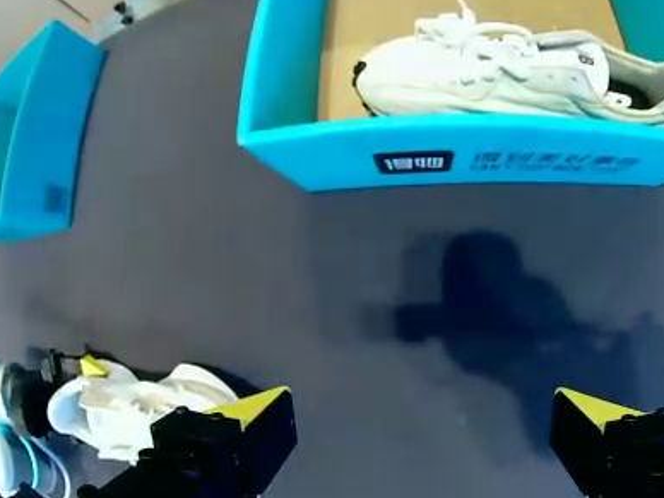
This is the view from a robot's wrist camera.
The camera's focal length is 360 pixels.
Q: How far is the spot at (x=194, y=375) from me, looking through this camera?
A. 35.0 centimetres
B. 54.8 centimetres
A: A
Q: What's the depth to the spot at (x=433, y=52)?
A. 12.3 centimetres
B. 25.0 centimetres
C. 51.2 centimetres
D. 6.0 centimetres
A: B
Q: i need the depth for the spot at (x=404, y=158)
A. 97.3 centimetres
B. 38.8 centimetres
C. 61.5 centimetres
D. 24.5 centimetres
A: D
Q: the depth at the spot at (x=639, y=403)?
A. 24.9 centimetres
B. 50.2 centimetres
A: A
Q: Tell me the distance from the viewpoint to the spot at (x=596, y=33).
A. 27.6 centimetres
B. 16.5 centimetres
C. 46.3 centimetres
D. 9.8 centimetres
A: A
